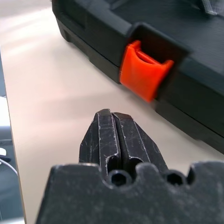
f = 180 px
<question>Taking depth into account, what's the distance between the surface at (113, 23) and the surface at (118, 166) (centimetres)?</question>
<answer>9.3 cm</answer>
<question>The surface at (80, 36) closer than 22 cm to the lens? (Y/N)</question>
<answer>Y</answer>
<question>At what distance from the camera does the latch near (145, 70) appear (centimetres)?</question>
<answer>11.6 cm</answer>
<question>How far back from the lens is the surface at (140, 59) (centimetres)?</question>
<answer>11.7 cm</answer>
<question>How much distance lies between the surface at (1, 105) and the latch near (145, 70), point to point (centimetres)?</question>
<answer>32.4 cm</answer>
<question>Is the camera more than 30 cm away from the surface at (174, 115)? (Y/N)</question>
<answer>N</answer>
<question>Next: the surface at (1, 105) or the surface at (118, 166), which is closer to the camera?</question>
<answer>the surface at (118, 166)</answer>
